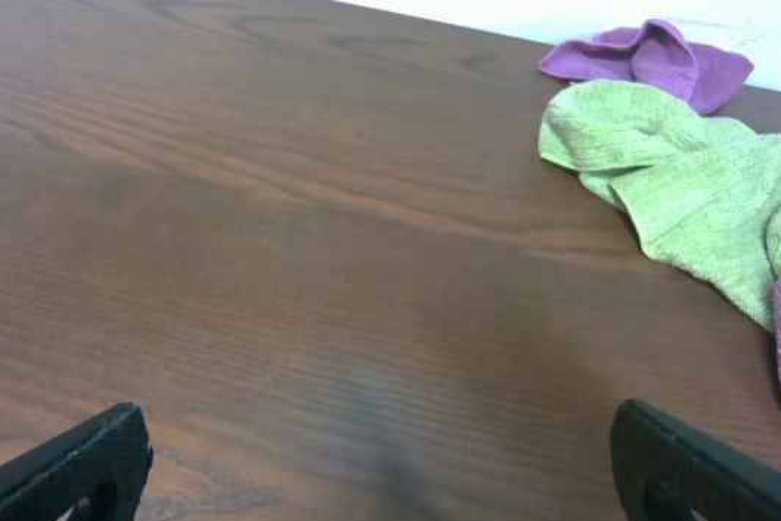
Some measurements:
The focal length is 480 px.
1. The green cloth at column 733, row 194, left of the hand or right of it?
right
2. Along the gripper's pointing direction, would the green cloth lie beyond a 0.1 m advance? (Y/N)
Y
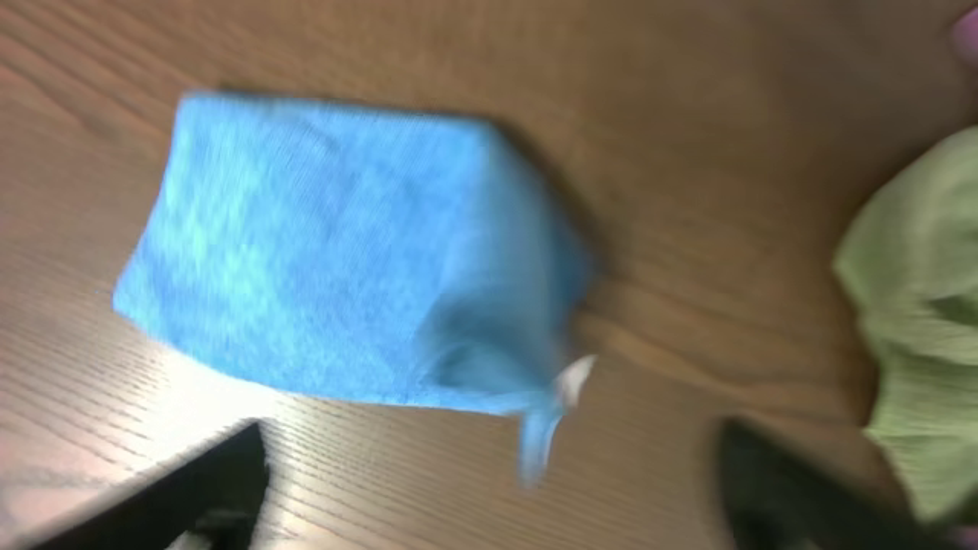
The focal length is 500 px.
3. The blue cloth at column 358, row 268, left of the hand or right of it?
left
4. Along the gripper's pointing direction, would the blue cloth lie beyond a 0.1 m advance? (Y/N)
Y
